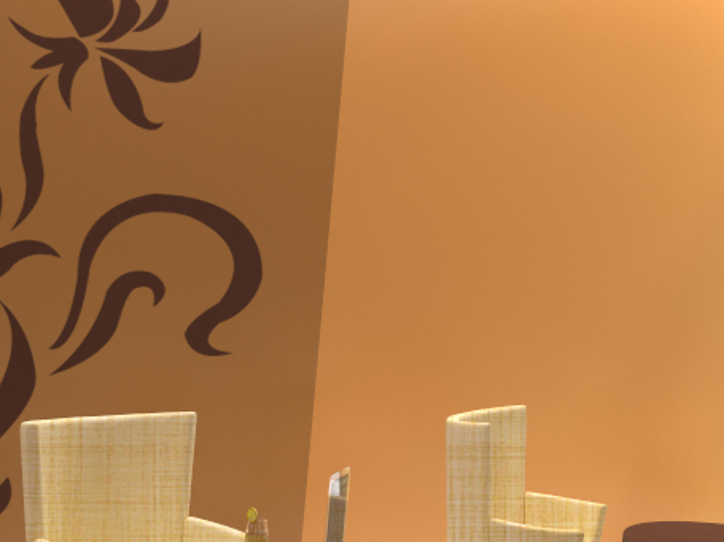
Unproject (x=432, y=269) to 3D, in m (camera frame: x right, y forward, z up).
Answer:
(0.30, 6.14, 0.01)

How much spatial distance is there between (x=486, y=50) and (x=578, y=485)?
218 cm

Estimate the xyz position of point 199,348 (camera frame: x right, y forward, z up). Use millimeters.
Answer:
(-617, 5327, -296)

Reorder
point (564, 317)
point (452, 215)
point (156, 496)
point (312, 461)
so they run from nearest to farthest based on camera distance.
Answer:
point (156, 496) → point (312, 461) → point (452, 215) → point (564, 317)

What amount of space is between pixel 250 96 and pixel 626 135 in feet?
7.55

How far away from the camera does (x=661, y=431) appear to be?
24.1ft

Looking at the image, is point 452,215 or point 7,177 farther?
point 452,215

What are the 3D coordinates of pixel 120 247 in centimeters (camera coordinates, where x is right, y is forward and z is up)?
(-87, 505, 9)

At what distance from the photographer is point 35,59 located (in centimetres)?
476

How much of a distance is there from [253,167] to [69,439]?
4.83 ft

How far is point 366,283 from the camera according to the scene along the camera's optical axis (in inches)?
232

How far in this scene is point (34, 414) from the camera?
4.86 meters

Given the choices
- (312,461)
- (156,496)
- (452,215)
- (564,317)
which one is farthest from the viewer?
(564,317)

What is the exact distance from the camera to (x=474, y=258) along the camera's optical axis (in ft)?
20.7

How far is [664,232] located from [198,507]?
3.03m

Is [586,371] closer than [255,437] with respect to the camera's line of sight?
No

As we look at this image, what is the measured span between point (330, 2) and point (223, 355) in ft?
4.80

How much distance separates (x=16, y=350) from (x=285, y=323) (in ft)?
3.96

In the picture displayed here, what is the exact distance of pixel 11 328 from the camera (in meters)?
4.77

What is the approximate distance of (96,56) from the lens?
16.1 ft

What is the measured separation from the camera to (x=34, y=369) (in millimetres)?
4847

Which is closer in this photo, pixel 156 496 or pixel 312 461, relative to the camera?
pixel 156 496

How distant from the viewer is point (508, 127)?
6389 mm
